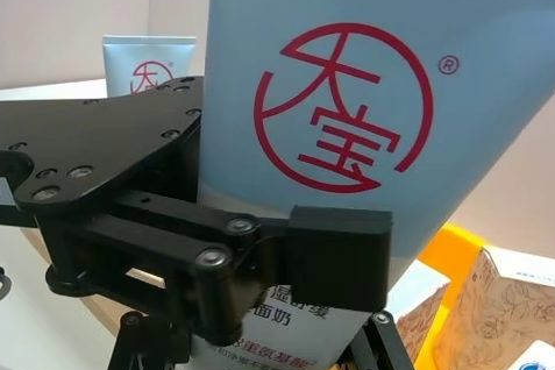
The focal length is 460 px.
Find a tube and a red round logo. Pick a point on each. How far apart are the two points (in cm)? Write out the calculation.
Tube: pixel (139, 62), depth ~ 35.5 cm
Red round logo: pixel (354, 140), depth ~ 9.6 cm
Difference in the image plane ~ 12.9 cm
Depth difference = 35.5 - 9.6 = 25.9 cm
Straight-line distance = sqrt(difference in the image plane**2 + depth difference**2) = sqrt(12.9**2 + 25.9**2) = 28.9 cm
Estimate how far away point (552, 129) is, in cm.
38.3
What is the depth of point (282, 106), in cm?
9.7
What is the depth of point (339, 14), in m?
0.085
